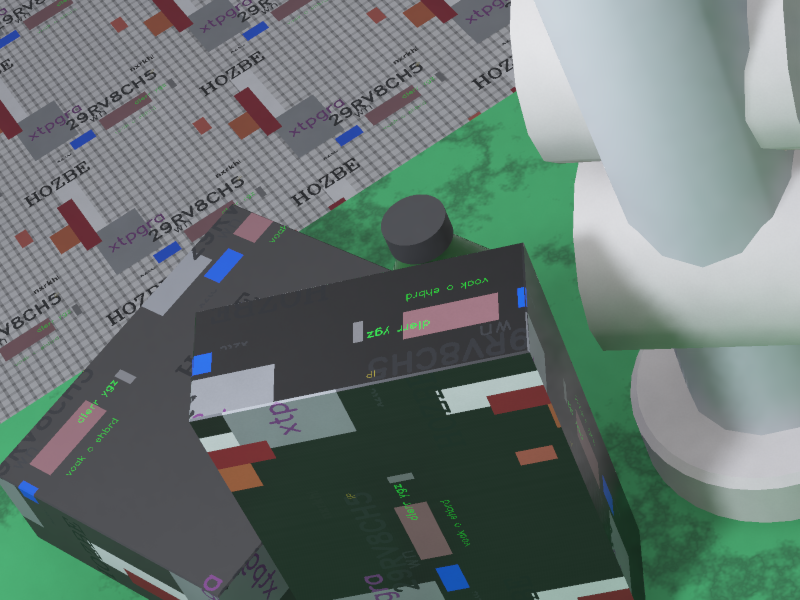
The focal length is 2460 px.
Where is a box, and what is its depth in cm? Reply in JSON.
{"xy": [415, 438], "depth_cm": 103.5}
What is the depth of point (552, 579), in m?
1.114
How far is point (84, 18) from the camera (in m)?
2.969
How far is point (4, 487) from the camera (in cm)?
126.7
